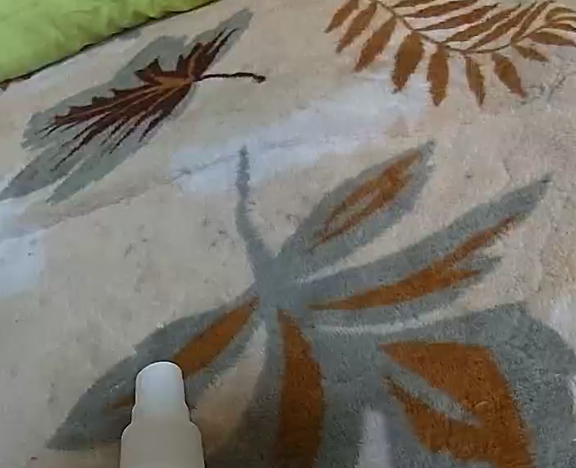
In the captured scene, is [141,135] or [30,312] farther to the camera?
[141,135]

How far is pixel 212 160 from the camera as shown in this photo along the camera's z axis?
20.3cm

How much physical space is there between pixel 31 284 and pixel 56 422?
6.8 centimetres

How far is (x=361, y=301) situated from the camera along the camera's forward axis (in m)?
0.146

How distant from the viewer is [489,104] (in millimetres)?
189

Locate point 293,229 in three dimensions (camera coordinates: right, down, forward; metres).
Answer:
(0.002, -0.002, 0.169)

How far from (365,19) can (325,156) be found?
0.118m

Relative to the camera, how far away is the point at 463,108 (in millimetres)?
192

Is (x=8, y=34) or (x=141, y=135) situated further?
(x=8, y=34)

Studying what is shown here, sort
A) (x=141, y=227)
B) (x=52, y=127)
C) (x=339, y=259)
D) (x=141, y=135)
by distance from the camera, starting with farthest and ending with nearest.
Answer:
(x=52, y=127) > (x=141, y=135) > (x=141, y=227) > (x=339, y=259)

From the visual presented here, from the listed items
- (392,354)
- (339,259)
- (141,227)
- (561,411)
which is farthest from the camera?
(141,227)

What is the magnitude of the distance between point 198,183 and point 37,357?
9.0cm

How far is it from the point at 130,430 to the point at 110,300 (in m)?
0.069

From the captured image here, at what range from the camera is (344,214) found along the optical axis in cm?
16.9

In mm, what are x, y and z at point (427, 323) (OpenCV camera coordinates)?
(39, 23, 136)

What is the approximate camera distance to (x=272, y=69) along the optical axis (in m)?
0.241

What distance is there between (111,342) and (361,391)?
0.084 metres

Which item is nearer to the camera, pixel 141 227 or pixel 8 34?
pixel 141 227

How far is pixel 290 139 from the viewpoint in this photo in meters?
0.200

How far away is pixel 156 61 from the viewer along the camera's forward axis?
0.947ft

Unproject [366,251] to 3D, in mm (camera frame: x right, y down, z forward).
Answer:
(24, 5, 157)

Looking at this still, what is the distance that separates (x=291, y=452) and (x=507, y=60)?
0.612 ft

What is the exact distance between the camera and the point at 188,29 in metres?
0.306
